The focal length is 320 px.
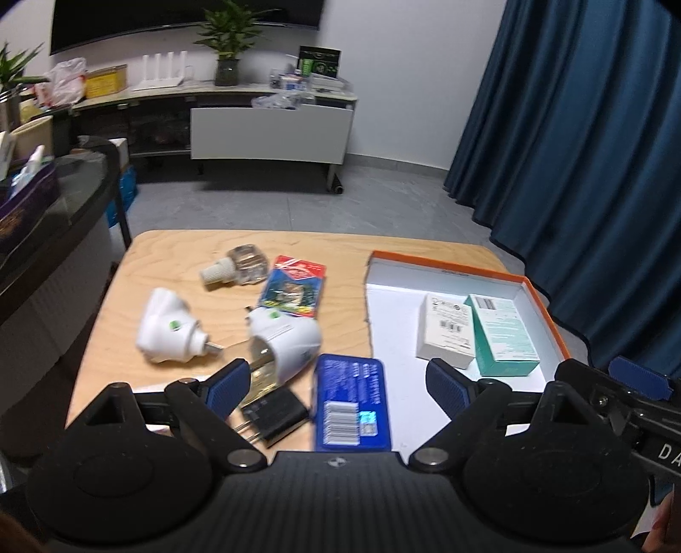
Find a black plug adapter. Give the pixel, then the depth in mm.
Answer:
(274, 415), 227 mm

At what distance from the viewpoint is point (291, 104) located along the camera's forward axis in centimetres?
101.3

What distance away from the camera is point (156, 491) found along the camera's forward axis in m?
0.043

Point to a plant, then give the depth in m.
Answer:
(227, 38), 0.896 m

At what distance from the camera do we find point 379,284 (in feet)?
1.254

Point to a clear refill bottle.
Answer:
[238, 265]

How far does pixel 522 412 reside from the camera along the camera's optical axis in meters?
0.084

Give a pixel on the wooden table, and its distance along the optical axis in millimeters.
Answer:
(178,255), 362 millimeters

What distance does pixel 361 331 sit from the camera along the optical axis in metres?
0.331

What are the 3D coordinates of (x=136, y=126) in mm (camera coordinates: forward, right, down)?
(972, -834, -677)

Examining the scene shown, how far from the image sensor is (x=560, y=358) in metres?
0.300

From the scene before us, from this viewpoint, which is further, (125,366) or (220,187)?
(220,187)

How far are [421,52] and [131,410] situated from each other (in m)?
1.745

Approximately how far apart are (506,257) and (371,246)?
3.689 feet

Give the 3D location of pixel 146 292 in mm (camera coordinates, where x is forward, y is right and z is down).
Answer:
(309, -218, 1)

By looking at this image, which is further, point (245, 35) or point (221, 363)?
point (245, 35)

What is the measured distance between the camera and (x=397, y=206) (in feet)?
4.669

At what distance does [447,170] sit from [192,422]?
1.996 metres

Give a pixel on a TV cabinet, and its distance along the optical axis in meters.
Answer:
(272, 132), 1.049 meters

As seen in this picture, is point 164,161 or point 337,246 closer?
point 337,246

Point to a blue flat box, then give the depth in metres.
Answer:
(350,403), 0.233 metres

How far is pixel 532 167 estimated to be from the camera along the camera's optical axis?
109.1 centimetres

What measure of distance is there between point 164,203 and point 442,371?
128.7 cm
